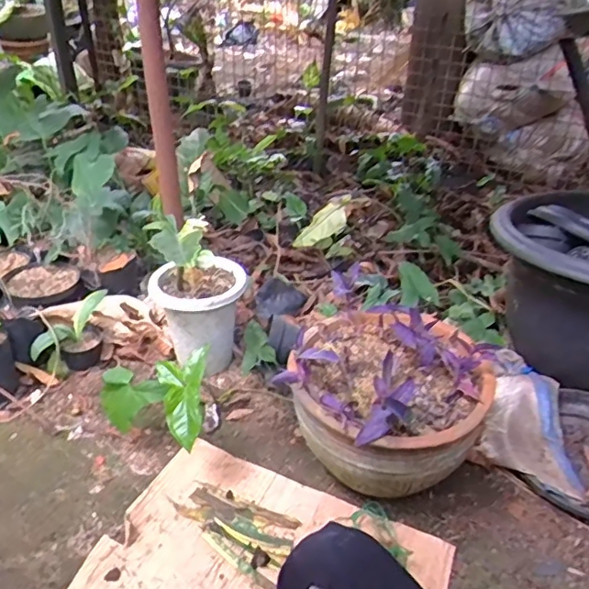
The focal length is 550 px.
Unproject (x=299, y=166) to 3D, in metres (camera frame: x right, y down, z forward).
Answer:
(0.020, -0.513, 2.198)

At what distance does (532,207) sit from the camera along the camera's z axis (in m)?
1.197

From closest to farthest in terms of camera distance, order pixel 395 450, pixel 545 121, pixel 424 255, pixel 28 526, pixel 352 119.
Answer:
pixel 395 450
pixel 28 526
pixel 424 255
pixel 545 121
pixel 352 119

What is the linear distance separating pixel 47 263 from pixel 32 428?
1.539 feet

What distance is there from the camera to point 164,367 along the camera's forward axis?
951 mm

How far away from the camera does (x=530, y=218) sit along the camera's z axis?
1175 millimetres

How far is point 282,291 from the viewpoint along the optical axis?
1.400m

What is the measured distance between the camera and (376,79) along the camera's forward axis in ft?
8.545

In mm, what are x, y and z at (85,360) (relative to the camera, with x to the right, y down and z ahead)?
(-463, 146, 1217)

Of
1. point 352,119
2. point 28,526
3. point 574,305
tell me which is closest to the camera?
point 28,526

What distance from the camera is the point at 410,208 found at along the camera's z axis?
1.790m

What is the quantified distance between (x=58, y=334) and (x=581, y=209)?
3.795ft

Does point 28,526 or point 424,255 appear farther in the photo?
point 424,255

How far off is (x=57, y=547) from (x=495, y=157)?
5.835 ft

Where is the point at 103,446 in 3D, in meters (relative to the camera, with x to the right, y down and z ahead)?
(-0.368, 0.292, 1.056)

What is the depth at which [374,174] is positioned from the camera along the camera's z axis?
6.693 feet

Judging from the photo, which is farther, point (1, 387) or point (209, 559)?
point (1, 387)

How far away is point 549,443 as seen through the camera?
1.015m

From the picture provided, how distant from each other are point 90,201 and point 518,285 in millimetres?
996

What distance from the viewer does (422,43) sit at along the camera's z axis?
6.692 ft

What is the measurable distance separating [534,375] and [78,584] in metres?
0.911

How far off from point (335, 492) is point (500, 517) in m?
0.283

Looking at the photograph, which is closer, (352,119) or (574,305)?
(574,305)
